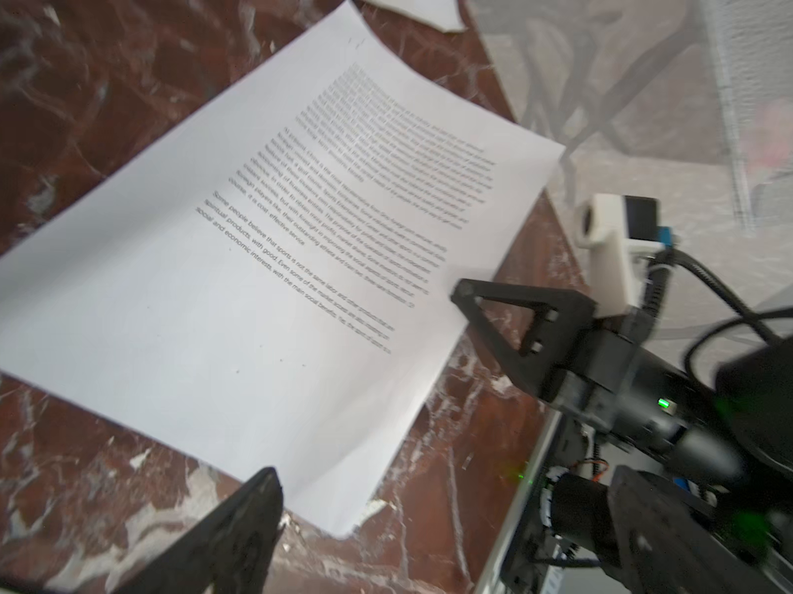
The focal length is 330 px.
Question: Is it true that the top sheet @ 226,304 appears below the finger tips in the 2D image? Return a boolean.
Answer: False

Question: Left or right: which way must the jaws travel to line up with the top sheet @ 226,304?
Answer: Left

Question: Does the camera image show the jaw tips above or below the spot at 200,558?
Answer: Above

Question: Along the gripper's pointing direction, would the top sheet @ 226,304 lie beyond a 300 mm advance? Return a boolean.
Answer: False

